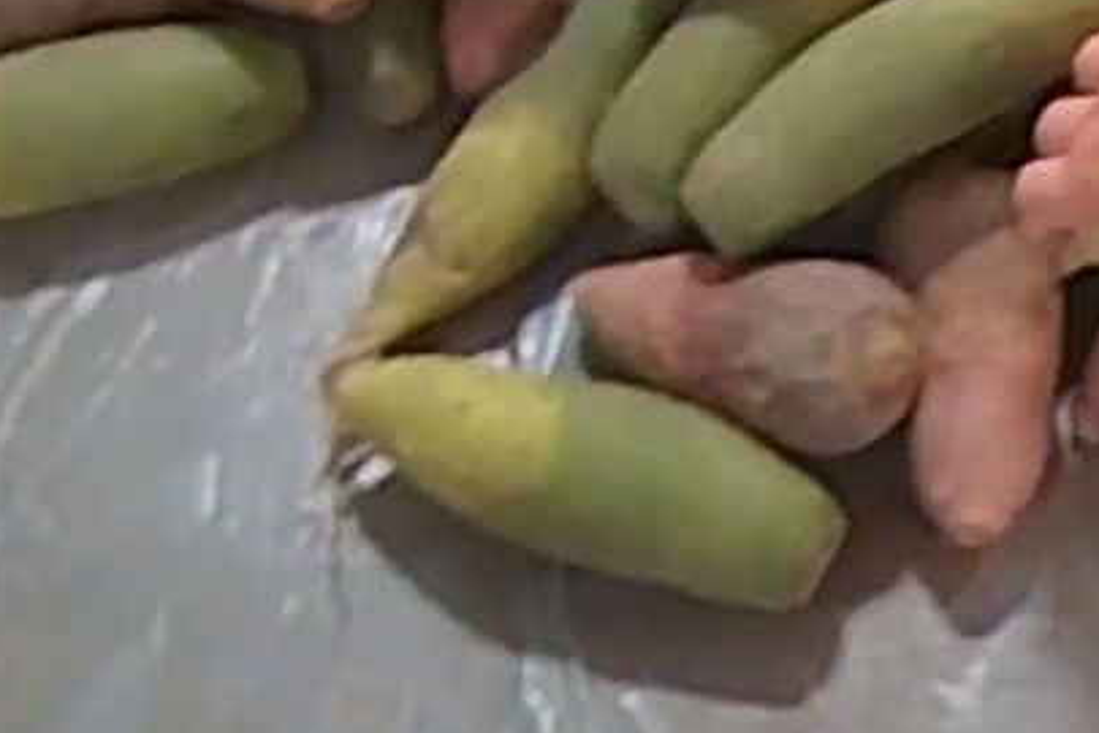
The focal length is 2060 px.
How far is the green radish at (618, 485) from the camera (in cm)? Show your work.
Opposite edges: (328, 406), (843, 540)
Actual span ≈ 18.6 cm
Apparent span = √((843 − 328)² + (540 − 406)²) = 532 px
Distance from the camera = focal length × actual span ÷ apparent span = 2060 × 18.6 ÷ 532 = 72.0 cm
